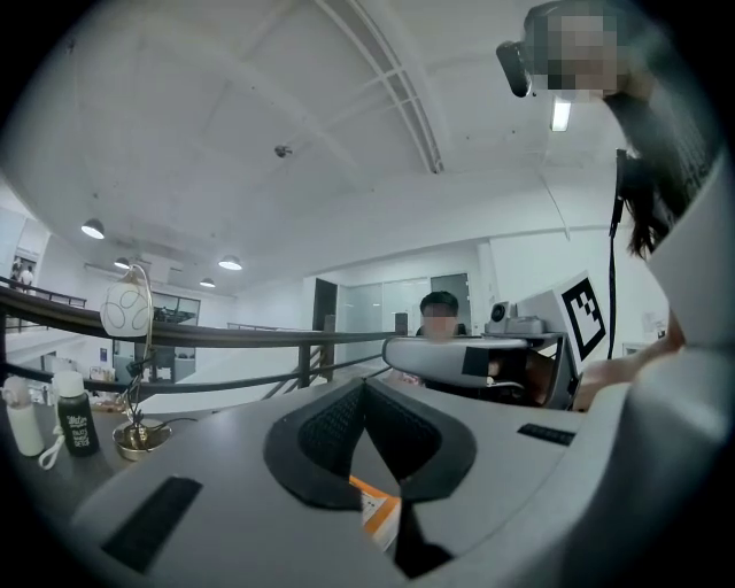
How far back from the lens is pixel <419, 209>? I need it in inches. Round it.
~92 in.
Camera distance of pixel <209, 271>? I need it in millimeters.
~4339 mm.
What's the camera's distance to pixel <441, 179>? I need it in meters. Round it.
~2.25 m.
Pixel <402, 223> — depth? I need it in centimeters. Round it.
~245 cm.
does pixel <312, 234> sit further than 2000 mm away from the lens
Yes.
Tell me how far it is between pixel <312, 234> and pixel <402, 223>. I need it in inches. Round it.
~72 in.
